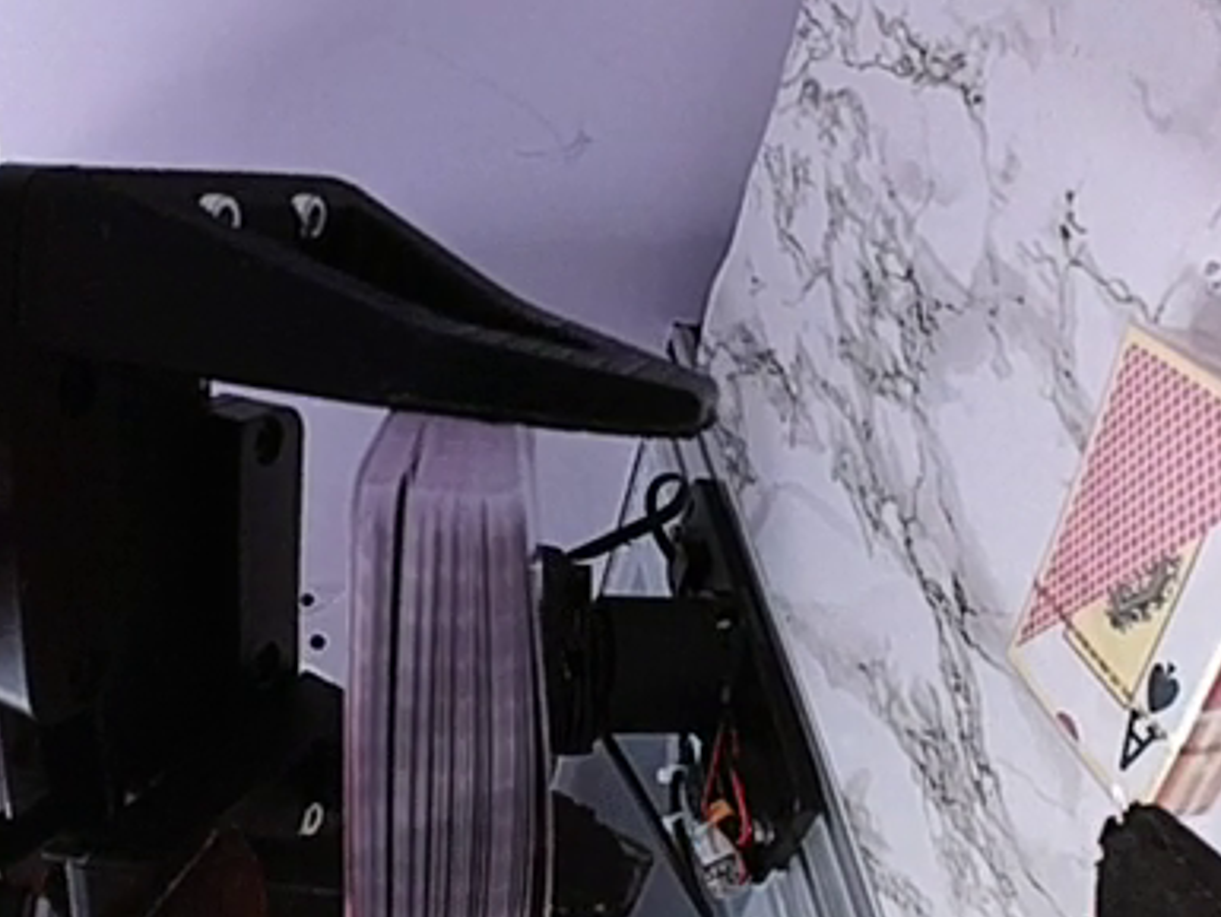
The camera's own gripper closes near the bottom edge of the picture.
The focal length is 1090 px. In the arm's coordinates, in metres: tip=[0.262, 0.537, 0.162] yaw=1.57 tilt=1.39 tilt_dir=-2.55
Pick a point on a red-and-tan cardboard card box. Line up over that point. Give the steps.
Red-and-tan cardboard card box: pixel (1213, 502)
Spot straight below the gripper: (687, 890)
Error right in the picture ~ -0.045 m (measured parallel to the ground, though from here the point appears right of the landing spot)
Error up in the picture ~ 0.064 m
Picture right, in the arm's axes = (cos(yaw), sin(yaw)) = (cos(1.57), sin(1.57)) = (0.001, 1.000)
Picture up, in the arm's axes = (-sin(yaw), cos(yaw)) = (-1.000, 0.001)
Move = error right * picture right + error up * picture up = -0.045 * (0.001, 1.000) + 0.064 * (-1.000, 0.001) = (-0.064, -0.045) m
Goal = tip + move = (0.262, 0.537) + (-0.064, -0.045) = (0.198, 0.492) m
Distance to move = sqrt((-0.064)**2 + (-0.045)**2) = 0.078 m
Lined up before moving (within 0.02 m)? 0.078 >= 0.02, so no
